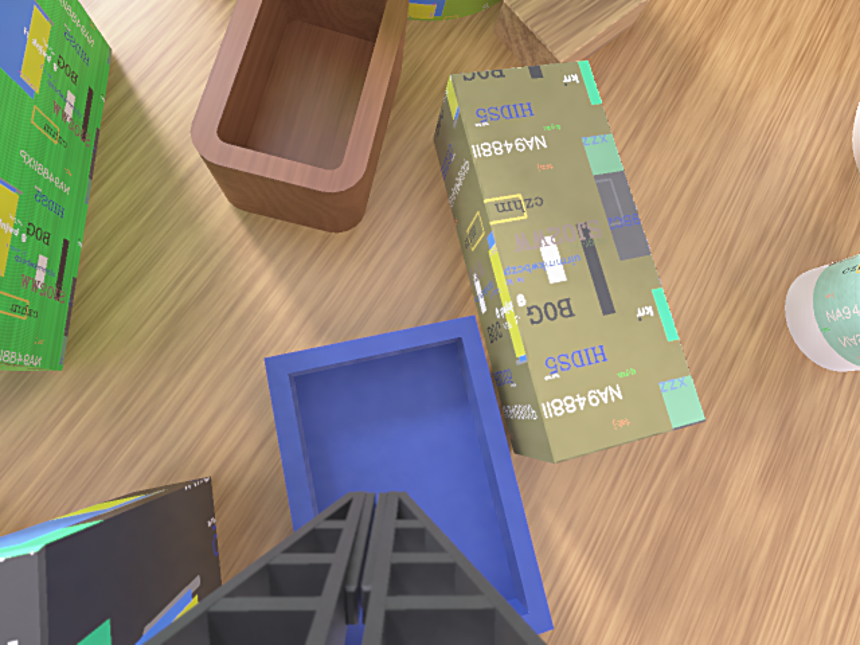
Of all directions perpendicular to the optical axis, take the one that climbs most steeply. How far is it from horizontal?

14 deg.

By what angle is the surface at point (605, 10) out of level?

0 deg.

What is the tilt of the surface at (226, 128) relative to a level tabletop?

90 deg.

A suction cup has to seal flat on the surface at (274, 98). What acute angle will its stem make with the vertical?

0 deg.

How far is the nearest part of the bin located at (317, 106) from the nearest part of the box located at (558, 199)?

23 millimeters.

